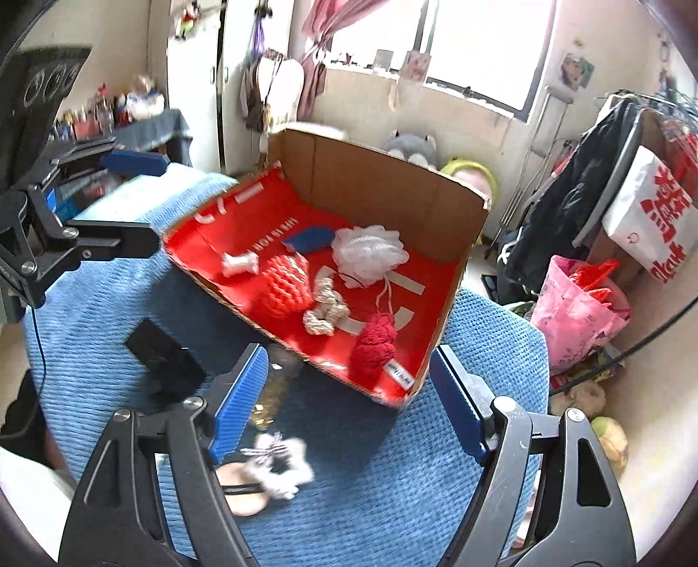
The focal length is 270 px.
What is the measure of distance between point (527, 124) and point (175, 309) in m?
1.855

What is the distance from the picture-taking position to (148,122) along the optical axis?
0.947 metres

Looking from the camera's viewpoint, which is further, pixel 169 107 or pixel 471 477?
pixel 169 107

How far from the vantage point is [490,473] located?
0.157 ft

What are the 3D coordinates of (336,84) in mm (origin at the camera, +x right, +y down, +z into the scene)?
(-78, -1458, 1647)

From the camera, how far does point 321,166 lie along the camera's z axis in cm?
41.7

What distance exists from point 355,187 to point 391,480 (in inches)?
15.69

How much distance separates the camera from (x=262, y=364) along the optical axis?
111 millimetres

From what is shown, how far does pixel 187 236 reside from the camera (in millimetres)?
335

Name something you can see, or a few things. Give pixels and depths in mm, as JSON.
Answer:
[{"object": "white furry bow", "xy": [279, 465], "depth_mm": 192}]

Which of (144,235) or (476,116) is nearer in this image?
(144,235)

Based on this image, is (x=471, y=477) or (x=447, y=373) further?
(x=471, y=477)

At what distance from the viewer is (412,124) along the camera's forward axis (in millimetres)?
1563

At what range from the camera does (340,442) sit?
224mm

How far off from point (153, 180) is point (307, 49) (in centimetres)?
188.2

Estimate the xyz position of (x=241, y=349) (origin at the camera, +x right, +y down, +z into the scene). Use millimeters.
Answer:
(-116, 78, 276)

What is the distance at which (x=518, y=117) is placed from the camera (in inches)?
47.24

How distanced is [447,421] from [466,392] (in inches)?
8.32
